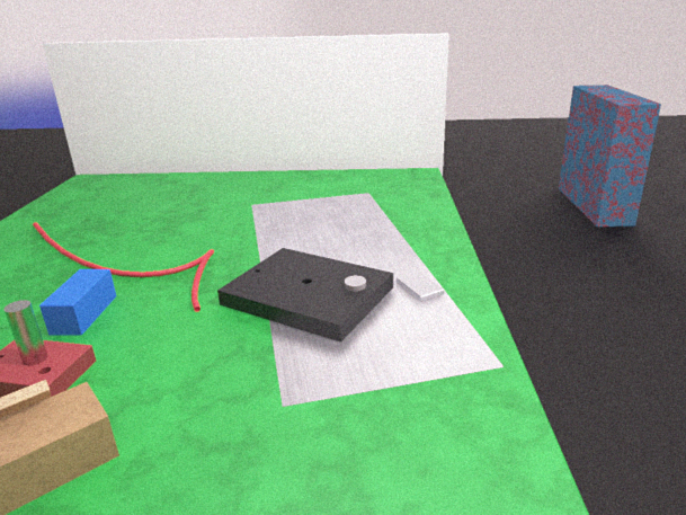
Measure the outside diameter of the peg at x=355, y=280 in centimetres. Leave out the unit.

2.4

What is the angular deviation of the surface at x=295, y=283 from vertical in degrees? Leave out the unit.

90

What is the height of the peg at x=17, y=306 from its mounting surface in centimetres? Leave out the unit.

5.6

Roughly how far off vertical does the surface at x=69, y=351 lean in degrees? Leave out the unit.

90

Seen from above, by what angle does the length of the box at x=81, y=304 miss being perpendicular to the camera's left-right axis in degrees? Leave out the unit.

5

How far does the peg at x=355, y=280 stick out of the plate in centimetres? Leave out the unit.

0.6

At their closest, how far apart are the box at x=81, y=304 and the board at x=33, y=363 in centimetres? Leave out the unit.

3.0

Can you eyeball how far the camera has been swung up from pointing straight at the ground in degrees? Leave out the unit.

64

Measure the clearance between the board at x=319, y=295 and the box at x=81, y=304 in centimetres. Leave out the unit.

12.6

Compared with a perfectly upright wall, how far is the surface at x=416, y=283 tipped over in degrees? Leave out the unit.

89

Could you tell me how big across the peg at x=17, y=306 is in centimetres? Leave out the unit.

2.0

